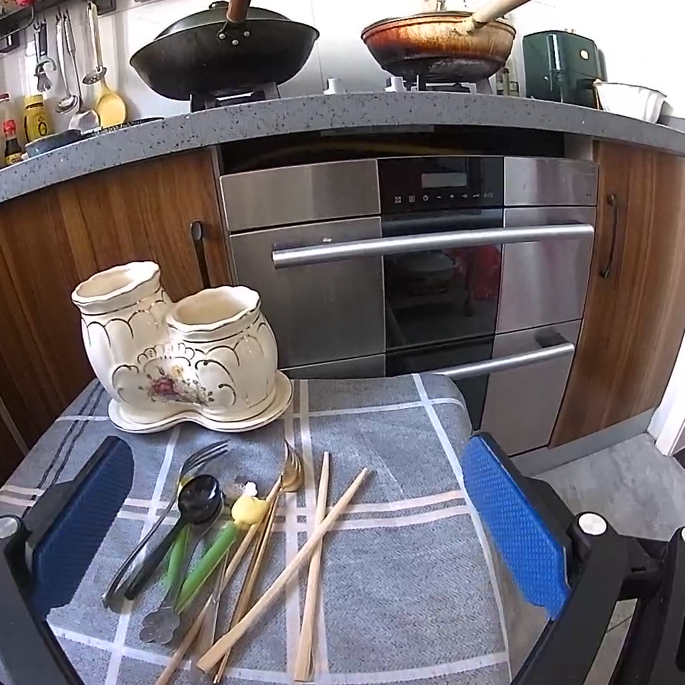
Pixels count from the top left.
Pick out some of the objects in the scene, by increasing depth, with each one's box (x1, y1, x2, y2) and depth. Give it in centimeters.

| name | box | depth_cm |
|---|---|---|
| wooden chopstick | [292, 451, 330, 681] | 17.1 |
| wooden chopstick | [197, 468, 371, 672] | 17.3 |
| black spoon | [124, 474, 224, 600] | 28.6 |
| gold spoon | [213, 440, 305, 684] | 30.6 |
| white ceramic utensil holder | [72, 261, 291, 432] | 32.0 |
| silver fork | [102, 441, 228, 611] | 34.4 |
| stainless steel oven | [221, 156, 597, 454] | 56.6 |
| green air fryer | [522, 31, 606, 108] | 73.1 |

